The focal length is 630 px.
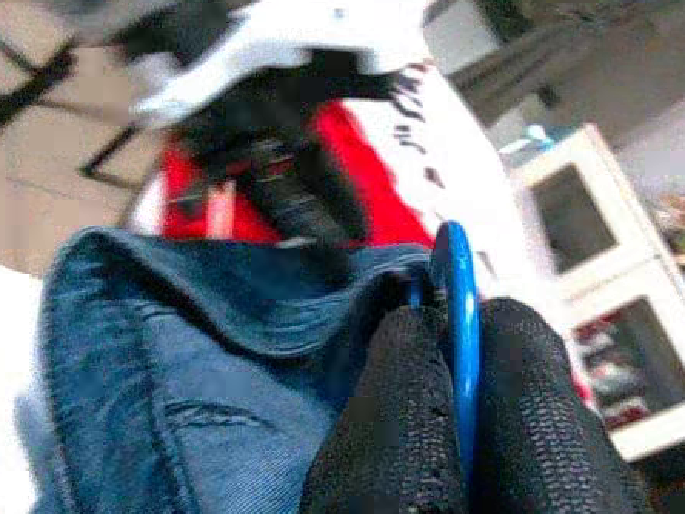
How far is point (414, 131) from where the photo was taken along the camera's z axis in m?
0.807

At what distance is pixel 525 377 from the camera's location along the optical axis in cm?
6.9

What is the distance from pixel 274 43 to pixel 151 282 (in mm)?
97

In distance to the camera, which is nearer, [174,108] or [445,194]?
[174,108]

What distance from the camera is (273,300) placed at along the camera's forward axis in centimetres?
26.7

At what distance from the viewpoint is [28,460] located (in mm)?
205

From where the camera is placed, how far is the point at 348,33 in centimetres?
22.2

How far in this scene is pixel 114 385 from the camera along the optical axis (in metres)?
0.197

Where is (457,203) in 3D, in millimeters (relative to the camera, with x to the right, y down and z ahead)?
(151, -69, 801)

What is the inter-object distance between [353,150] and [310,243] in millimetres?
317

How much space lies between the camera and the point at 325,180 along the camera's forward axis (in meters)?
0.280

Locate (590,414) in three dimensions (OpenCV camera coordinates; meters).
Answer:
(0.028, 0.018, 0.067)

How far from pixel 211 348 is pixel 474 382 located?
0.166 metres

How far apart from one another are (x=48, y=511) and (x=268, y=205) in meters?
0.150

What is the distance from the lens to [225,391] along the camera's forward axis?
7.98 inches

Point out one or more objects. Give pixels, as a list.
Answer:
- blue hanger (456, 307)

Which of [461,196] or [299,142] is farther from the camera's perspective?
[461,196]

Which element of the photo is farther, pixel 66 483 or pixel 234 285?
pixel 234 285
